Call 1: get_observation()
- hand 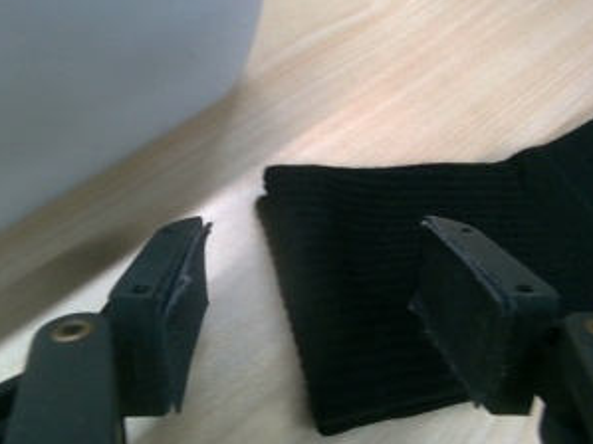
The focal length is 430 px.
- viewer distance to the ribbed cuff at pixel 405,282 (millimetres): 128
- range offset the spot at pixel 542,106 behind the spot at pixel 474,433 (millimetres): 66
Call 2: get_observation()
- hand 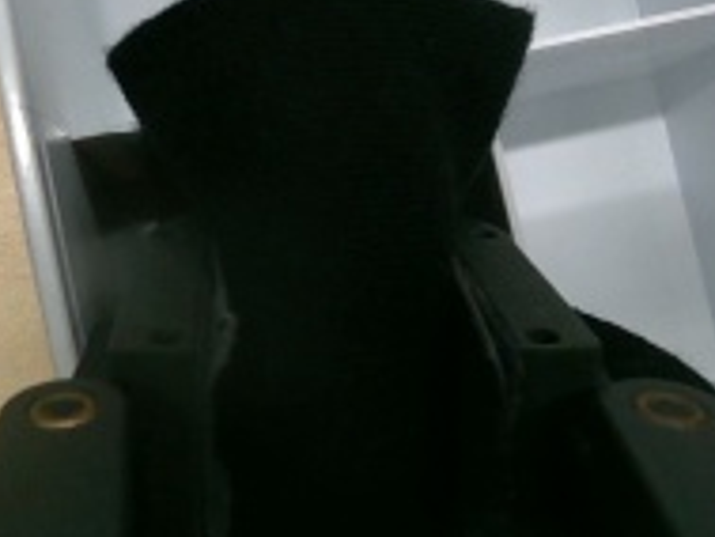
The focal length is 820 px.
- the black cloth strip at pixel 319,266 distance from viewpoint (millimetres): 86
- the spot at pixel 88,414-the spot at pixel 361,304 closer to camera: spot at pixel 88,414
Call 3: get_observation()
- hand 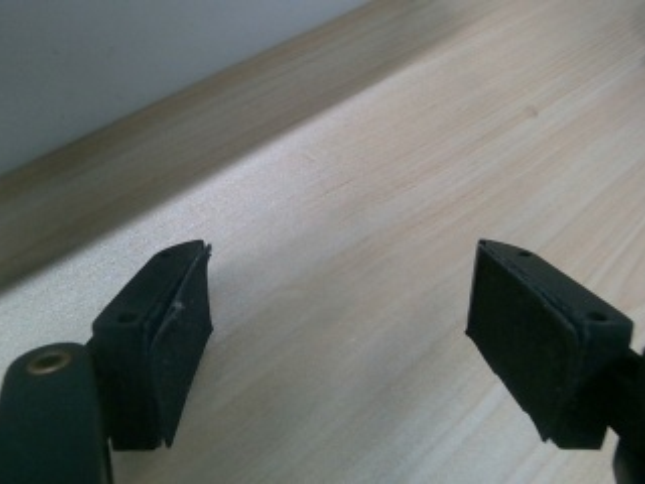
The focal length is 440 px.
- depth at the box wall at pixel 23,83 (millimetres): 113
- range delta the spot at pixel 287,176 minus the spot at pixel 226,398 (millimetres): 23
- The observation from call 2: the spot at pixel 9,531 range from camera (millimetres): 54
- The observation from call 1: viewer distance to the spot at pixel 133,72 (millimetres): 100
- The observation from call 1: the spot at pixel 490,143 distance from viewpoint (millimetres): 178
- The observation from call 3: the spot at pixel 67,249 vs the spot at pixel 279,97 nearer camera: spot at pixel 67,249
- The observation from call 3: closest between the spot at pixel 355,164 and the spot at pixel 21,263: spot at pixel 21,263
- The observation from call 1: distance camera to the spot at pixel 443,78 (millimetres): 188
